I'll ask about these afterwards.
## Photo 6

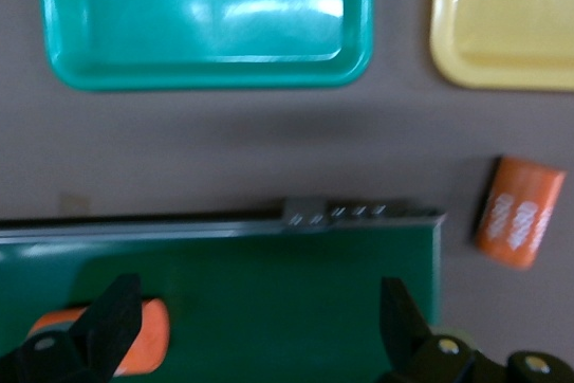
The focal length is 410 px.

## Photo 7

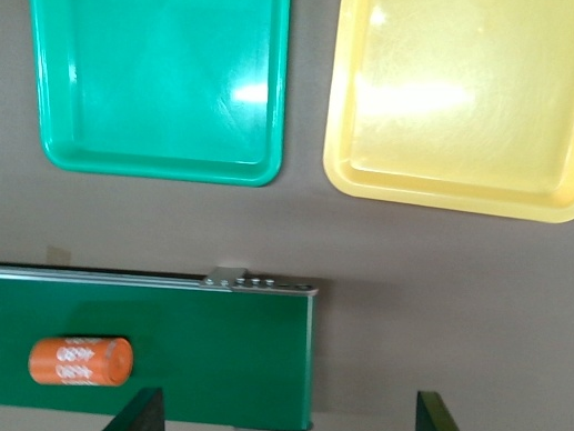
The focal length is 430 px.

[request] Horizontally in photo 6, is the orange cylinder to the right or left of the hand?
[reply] right
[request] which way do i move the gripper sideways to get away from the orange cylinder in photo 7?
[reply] right
